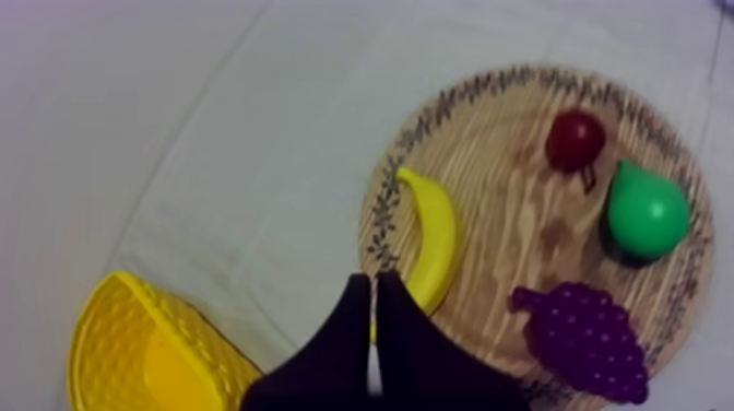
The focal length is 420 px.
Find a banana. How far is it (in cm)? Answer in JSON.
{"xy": [434, 235], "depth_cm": 35.3}
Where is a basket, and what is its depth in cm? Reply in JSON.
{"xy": [137, 354], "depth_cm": 45.1}
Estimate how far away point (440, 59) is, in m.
0.446
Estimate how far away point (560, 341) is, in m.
0.282
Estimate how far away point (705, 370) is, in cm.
25.8
